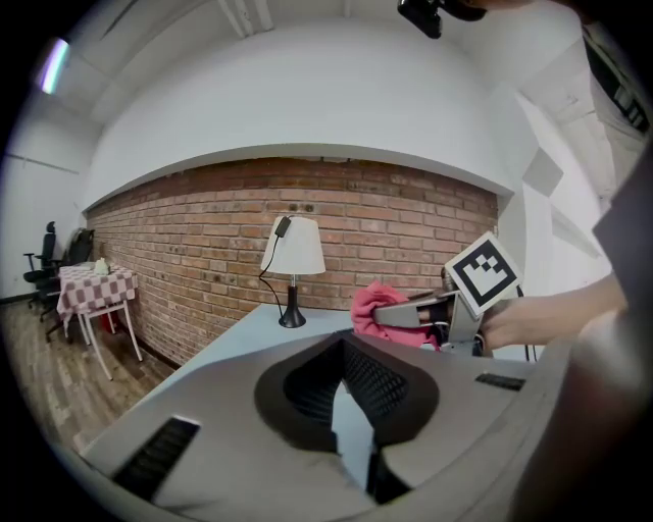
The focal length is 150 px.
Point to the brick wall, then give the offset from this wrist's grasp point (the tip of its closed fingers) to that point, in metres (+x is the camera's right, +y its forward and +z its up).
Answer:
(205, 244), offset (-0.661, 0.546, 0.123)

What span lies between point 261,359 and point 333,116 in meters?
0.753

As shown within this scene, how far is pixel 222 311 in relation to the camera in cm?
67.3

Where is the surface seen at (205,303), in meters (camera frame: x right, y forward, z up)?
(-0.686, 0.672, -0.246)

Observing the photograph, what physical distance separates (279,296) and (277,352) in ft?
2.105

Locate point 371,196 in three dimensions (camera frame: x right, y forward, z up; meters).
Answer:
(0.171, 0.640, 0.271)

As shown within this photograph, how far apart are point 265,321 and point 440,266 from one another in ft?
2.602

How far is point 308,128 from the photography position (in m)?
0.495

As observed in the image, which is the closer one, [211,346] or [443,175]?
[211,346]

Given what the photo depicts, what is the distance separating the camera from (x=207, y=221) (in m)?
0.650

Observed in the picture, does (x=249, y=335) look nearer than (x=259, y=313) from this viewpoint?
Yes

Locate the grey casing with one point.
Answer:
(205, 480)

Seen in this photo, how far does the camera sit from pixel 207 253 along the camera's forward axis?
25.90 inches

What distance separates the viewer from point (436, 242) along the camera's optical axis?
0.647 meters

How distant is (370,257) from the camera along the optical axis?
0.654 m

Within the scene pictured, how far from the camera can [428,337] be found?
0.173 m

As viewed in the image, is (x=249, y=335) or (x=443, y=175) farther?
(x=443, y=175)

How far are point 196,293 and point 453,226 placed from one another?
1390mm

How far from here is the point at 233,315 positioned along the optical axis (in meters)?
0.673
